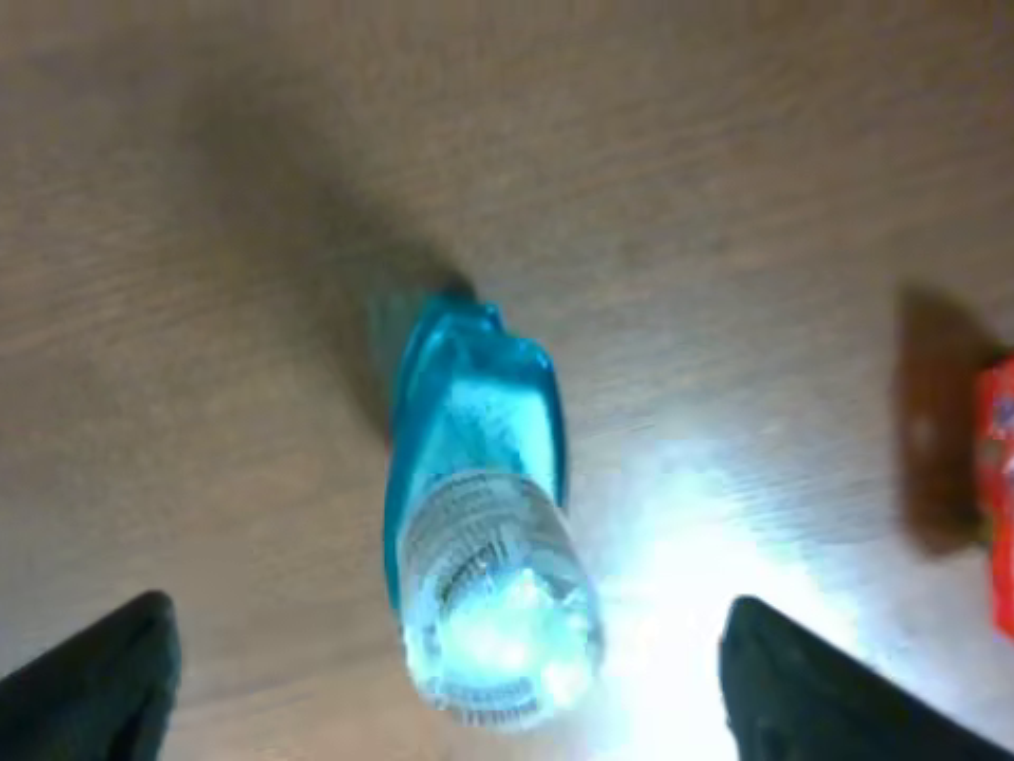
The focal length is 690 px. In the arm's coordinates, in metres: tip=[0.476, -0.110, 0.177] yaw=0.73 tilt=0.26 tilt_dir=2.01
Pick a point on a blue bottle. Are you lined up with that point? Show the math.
Blue bottle: pixel (486, 582)
Where the gripper would land: (440, 596)
Gap right in the picture ≈ 0.007 m
Gap up in the picture ≈ 0.003 m
Picture right, in the arm's axes = (cos(yaw), sin(yaw)) = (cos(0.73), sin(0.73)) = (0.745, 0.667)
Picture up, in the arm's axes = (-sin(yaw), cos(yaw)) = (-0.667, 0.745)
Move = gap right × picture right + gap up × picture up = 0.007 × (0.745, 0.667) + 0.003 × (-0.667, 0.745) = (0.003, 0.007) m
New position = tip + move = (0.476, -0.110) + (0.003, 0.007) = (0.479, -0.103) m
Length of the move = √(0.003² + 0.007²) = 0.008 m
Lined up (within 0.02 m)? 0.008 < 0.02, so yes
